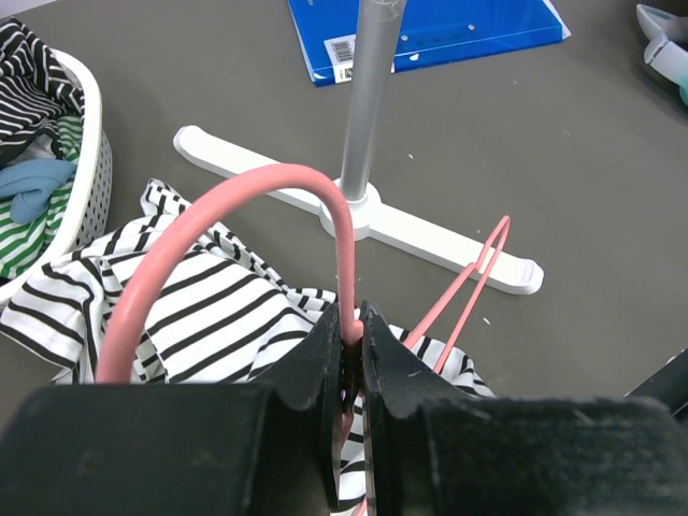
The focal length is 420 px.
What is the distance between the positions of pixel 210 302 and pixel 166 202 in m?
0.104

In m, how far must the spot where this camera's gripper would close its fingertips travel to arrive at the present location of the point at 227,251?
0.203

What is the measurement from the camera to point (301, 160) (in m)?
0.436

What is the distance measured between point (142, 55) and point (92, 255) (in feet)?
0.986

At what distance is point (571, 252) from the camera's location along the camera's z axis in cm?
41.3

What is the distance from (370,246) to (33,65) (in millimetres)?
331

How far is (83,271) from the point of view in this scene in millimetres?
294

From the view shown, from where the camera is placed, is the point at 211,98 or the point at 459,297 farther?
the point at 211,98

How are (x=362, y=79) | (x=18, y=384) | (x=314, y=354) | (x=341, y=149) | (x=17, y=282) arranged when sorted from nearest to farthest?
1. (x=314, y=354)
2. (x=362, y=79)
3. (x=17, y=282)
4. (x=18, y=384)
5. (x=341, y=149)

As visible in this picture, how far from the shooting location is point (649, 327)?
0.389 metres

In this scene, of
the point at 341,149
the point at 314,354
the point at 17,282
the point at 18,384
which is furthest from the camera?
the point at 341,149

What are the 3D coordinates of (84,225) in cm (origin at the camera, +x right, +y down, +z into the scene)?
(-21.6, -2.7, 33.9)

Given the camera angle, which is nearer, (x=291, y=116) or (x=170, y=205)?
(x=170, y=205)

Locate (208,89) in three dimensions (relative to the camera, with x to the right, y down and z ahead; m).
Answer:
(-0.158, -0.188, 0.465)

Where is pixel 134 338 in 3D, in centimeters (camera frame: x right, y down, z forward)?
(-3.8, 1.4, 7.3)

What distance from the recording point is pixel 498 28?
0.509m

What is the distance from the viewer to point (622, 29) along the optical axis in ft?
1.736

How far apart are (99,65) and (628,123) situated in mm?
606

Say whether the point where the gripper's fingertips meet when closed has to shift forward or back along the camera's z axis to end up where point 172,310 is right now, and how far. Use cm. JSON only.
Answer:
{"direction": "forward", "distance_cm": 14.2}

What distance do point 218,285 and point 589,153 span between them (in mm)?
412

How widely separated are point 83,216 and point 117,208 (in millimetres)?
98

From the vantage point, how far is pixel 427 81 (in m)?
0.484

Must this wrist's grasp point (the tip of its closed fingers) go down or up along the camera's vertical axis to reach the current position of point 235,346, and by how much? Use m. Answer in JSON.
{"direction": "down", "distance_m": 0.045}

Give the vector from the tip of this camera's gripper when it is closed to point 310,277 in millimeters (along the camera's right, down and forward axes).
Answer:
(-37, -1, 240)

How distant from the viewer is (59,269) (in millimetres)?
290

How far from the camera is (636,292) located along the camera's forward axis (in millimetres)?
401

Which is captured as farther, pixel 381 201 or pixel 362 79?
pixel 381 201
